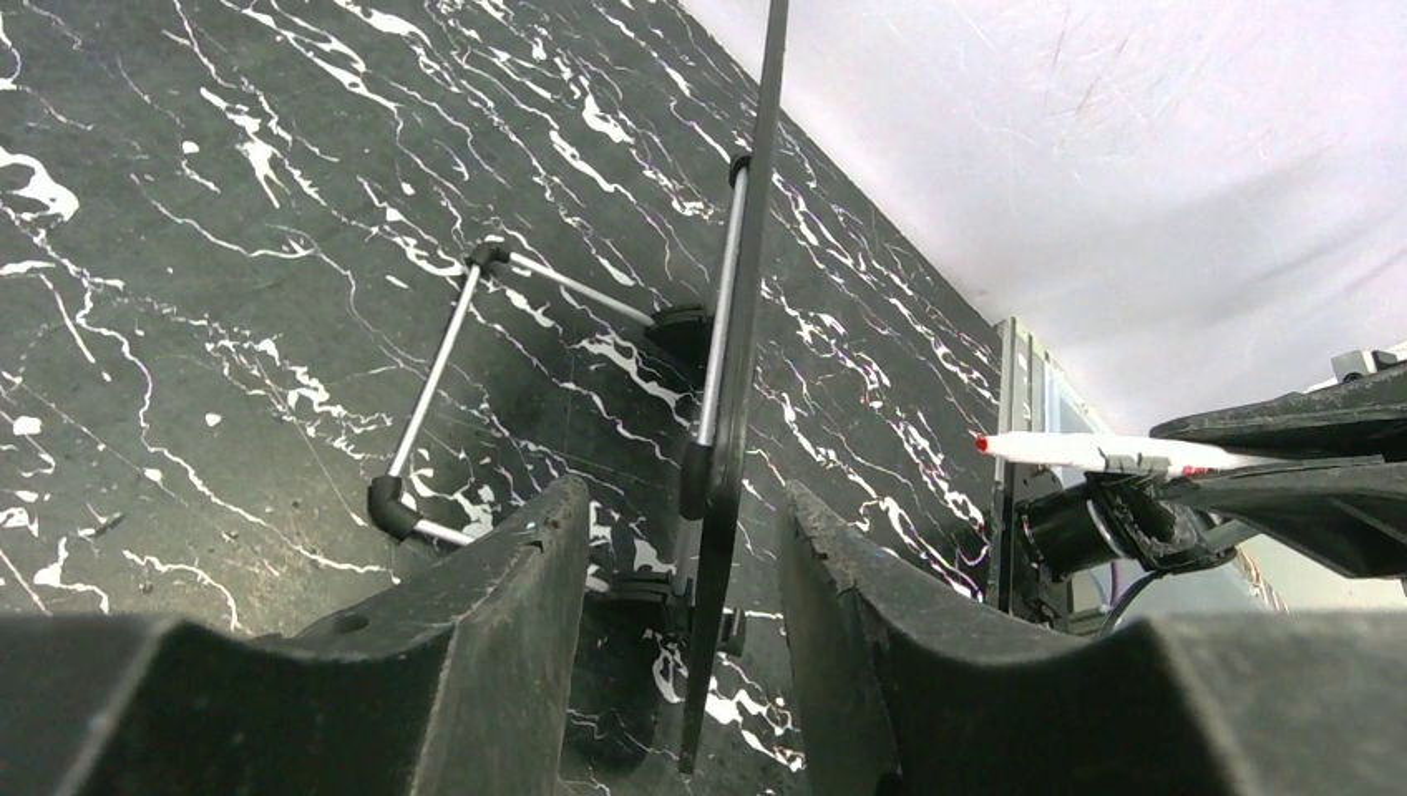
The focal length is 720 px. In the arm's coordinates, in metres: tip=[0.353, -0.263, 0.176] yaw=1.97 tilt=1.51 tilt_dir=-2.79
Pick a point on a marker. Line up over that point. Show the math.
Marker: pixel (1087, 451)
Where the gripper would land: (410, 666)
Offset right in the image ≈ 0.104 m
Offset up in the image ≈ 0.027 m
Image right, in the arm's axes = (cos(yaw), sin(yaw)) = (cos(1.97), sin(1.97)) = (-0.389, 0.921)
Image up, in the arm's axes = (-sin(yaw), cos(yaw)) = (-0.921, -0.389)
Move = offset right * image right + offset up * image up = 0.104 * (-0.389, 0.921) + 0.027 * (-0.921, -0.389) = (-0.065, 0.085) m
Goal = tip + move = (0.353, -0.263) + (-0.065, 0.085) = (0.288, -0.178) m
Distance to move = sqrt((-0.065)^2 + 0.085^2) = 0.107 m
Already lined up (within 0.02 m)? 0.107 >= 0.02, so no
